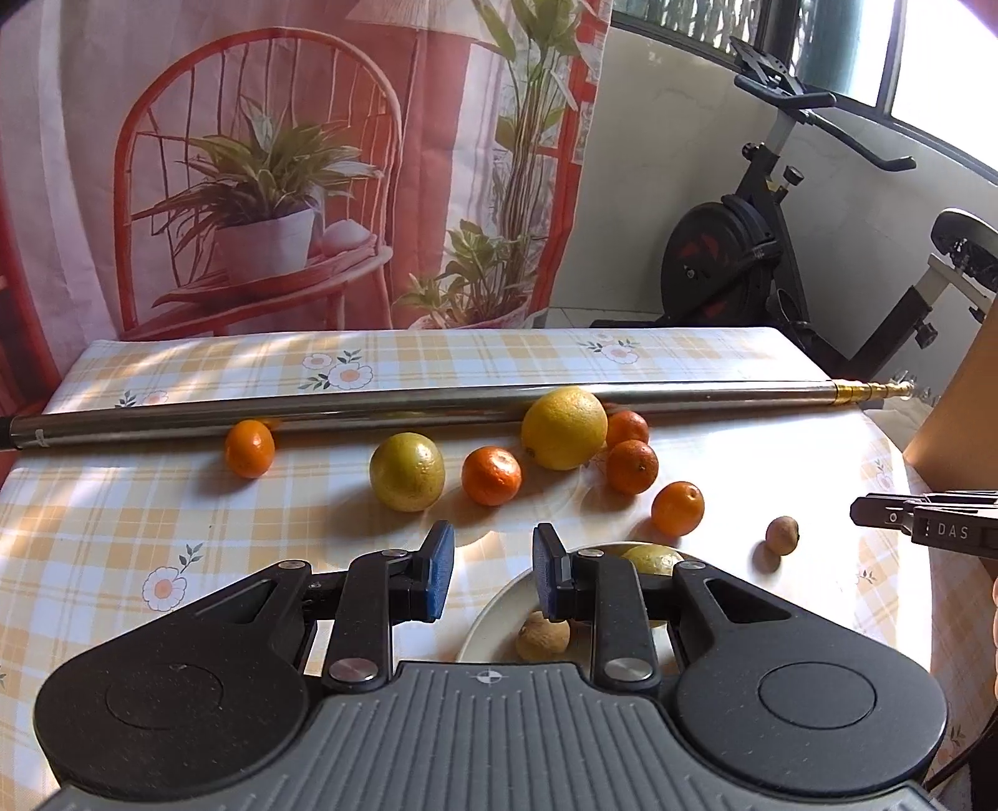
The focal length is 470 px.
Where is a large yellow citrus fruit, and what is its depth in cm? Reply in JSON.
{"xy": [562, 432], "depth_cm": 30.4}
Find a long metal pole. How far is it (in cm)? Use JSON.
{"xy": [469, 403], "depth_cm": 33.9}
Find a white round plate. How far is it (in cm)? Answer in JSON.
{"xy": [490, 640], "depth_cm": 21.3}
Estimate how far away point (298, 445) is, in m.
0.32
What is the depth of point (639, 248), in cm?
144.5
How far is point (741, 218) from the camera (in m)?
1.04
